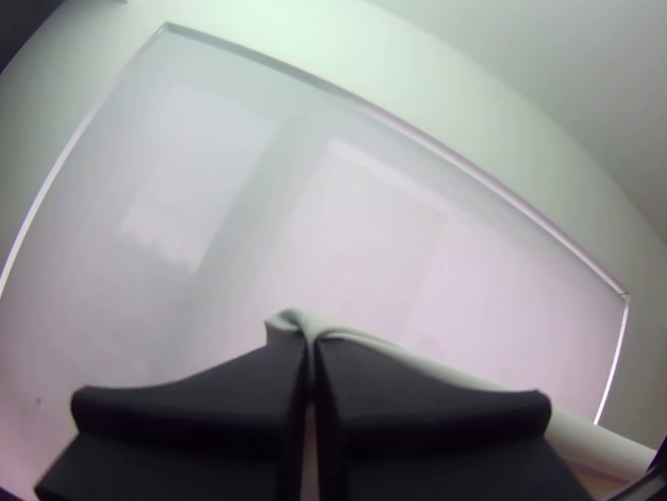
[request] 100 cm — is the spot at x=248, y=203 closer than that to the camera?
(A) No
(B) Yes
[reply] B
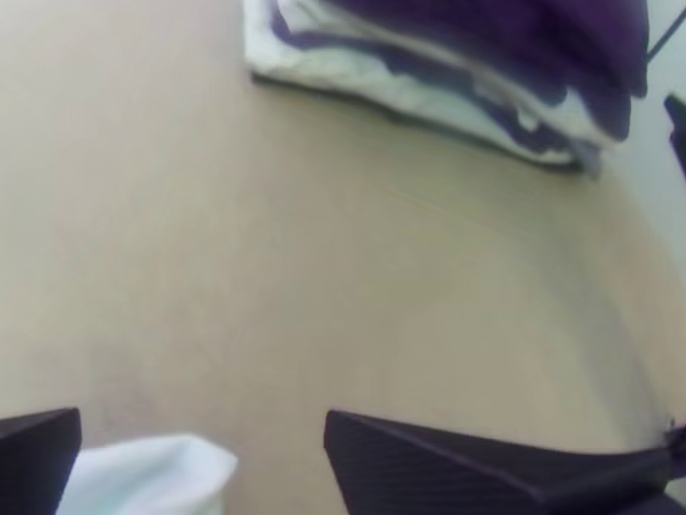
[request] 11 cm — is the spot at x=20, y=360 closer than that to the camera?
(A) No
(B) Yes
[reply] A
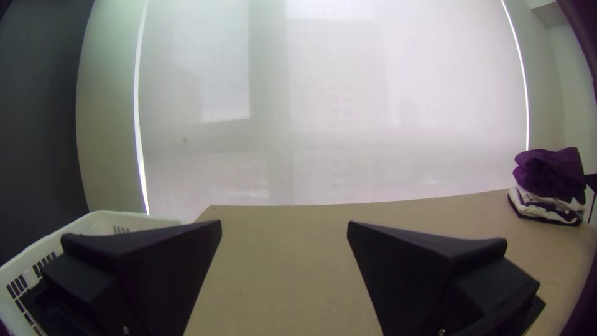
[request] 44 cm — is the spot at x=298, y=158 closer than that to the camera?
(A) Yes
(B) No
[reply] B
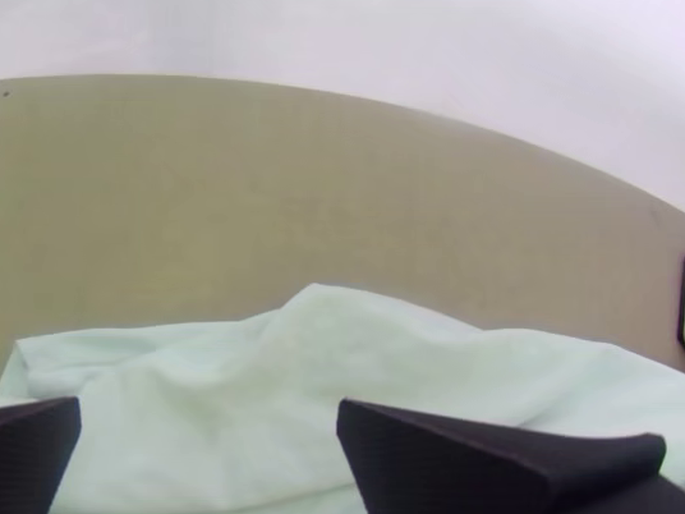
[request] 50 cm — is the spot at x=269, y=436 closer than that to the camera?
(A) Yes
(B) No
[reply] A
